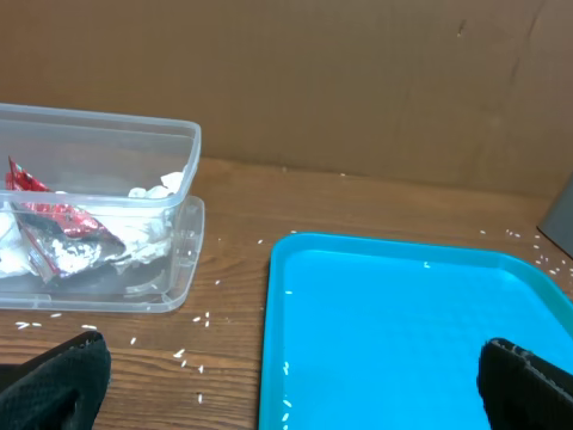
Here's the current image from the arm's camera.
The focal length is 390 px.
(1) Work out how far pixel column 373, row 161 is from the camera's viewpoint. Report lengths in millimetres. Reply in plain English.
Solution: The distance from the camera to pixel column 373, row 161 is 618 millimetres.
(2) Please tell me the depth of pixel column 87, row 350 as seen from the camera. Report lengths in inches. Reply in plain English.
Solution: In this image, the depth of pixel column 87, row 350 is roughly 3.4 inches.
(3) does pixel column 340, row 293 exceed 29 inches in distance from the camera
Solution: No
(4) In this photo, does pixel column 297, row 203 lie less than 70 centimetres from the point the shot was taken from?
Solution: Yes
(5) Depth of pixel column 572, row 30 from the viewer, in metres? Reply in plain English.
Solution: Along the camera's viewing axis, pixel column 572, row 30 is 0.518 metres out.
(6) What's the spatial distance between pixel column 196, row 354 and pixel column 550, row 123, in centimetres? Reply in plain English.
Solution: Going straight from pixel column 196, row 354 to pixel column 550, row 123 covers 61.0 centimetres.
